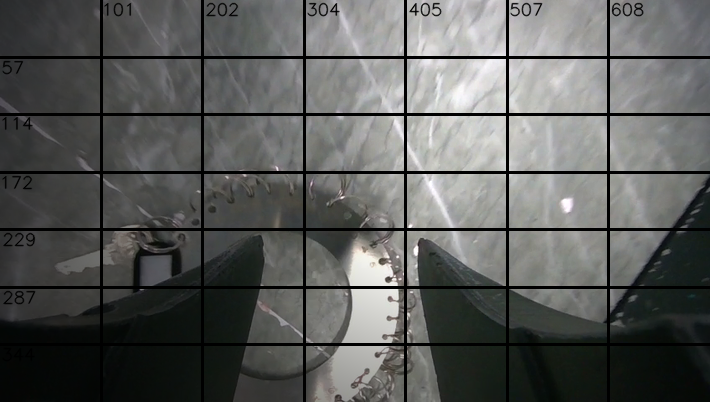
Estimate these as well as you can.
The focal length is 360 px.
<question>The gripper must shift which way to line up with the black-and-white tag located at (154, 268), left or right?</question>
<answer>left</answer>
